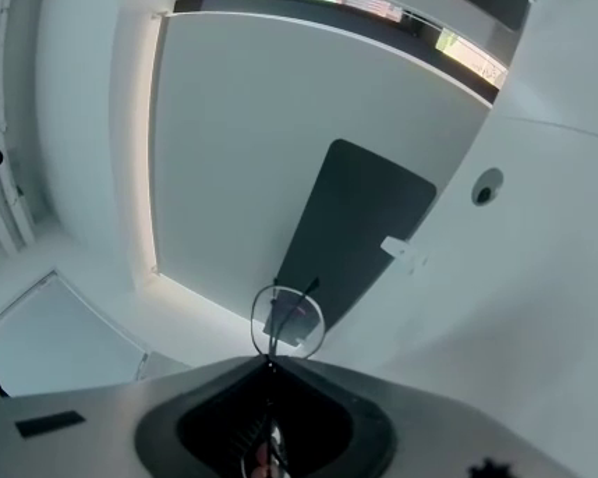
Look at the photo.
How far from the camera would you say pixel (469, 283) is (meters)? 0.249 meters
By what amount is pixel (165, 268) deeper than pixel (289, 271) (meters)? 0.438 meters
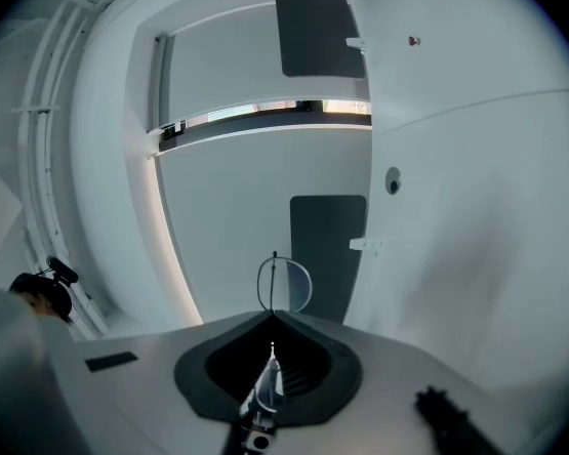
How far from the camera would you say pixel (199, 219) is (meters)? 0.718 meters
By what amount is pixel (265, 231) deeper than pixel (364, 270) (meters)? 0.213 meters
